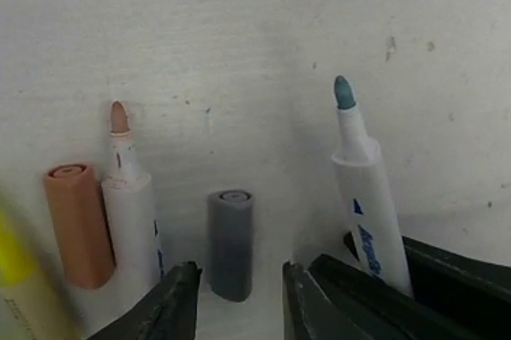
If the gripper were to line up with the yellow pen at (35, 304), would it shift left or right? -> To line up with the yellow pen at (35, 304), the gripper must shift left.
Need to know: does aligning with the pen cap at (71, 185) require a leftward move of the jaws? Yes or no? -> yes
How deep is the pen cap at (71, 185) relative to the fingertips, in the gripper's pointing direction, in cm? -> The remaining forward travel before the fingers are even with the pen cap at (71, 185) is 0.9 centimetres.
